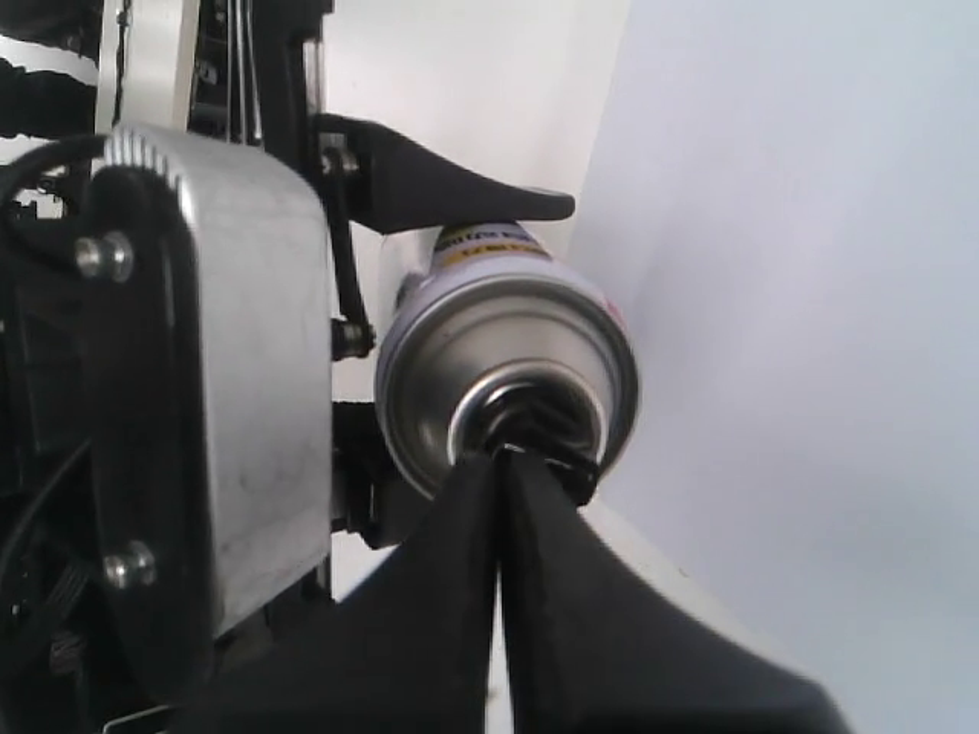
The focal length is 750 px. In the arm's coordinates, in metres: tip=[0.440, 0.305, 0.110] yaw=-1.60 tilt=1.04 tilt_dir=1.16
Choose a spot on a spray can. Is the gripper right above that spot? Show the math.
Spray can: pixel (497, 332)
Where the gripper would land: (903, 475)
Offset right in the picture ≈ -0.038 m
Offset up in the picture ≈ 0.033 m
Picture right, in the arm's axes = (cos(yaw), sin(yaw)) = (cos(-1.60), sin(-1.60)) = (-0.029, -1.000)
Picture up, in the arm's axes = (-sin(yaw), cos(yaw)) = (1.000, -0.029)
Move = offset right × picture right + offset up × picture up = -0.038 × (-0.029, -1.000) + 0.033 × (1.000, -0.029) = (0.034, 0.037) m
New position = tip + move = (0.440, 0.305) + (0.034, 0.037) = (0.474, 0.342) m
Length of the move = √(0.034² + 0.037²) = 0.050 m
Lined up (within 0.02 m)? 0.050 ≥ 0.02, so no
